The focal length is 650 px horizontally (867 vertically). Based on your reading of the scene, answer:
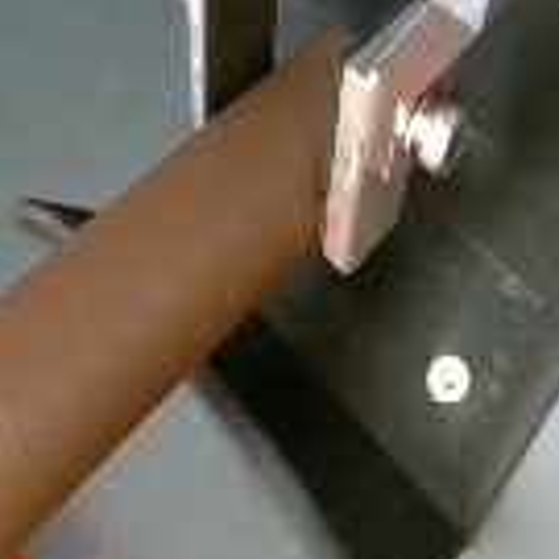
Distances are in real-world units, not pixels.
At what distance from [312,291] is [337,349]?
16mm

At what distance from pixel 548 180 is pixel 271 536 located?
0.391 ft

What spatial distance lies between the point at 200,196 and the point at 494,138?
3.42 inches

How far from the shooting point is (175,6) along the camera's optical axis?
240mm

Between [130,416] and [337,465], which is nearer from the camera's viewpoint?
[130,416]

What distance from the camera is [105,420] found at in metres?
0.12

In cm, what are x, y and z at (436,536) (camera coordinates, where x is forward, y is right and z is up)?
(16.6, 4.0, -4.9)

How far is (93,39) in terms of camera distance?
260 mm

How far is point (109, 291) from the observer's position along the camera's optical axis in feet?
0.40

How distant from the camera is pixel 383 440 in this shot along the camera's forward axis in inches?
7.48

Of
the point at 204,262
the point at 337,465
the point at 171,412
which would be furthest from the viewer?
the point at 171,412

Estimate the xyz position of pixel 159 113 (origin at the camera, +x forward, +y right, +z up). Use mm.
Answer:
(243, -45, 47)

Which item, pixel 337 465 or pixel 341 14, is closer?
pixel 337 465

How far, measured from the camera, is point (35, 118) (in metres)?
0.28

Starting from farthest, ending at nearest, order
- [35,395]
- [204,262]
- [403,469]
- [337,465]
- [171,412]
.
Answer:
1. [171,412]
2. [403,469]
3. [337,465]
4. [204,262]
5. [35,395]

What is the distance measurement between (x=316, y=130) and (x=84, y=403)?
0.227 feet

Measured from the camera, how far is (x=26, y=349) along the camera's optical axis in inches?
4.39

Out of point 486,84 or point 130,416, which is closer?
point 130,416

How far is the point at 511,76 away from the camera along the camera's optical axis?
6.38 inches

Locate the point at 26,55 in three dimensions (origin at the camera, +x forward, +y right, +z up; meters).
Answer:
(0.280, -0.111, 0.074)

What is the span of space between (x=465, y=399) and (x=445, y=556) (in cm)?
3.4

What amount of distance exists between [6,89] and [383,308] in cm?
19.3

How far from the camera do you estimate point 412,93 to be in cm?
11.4
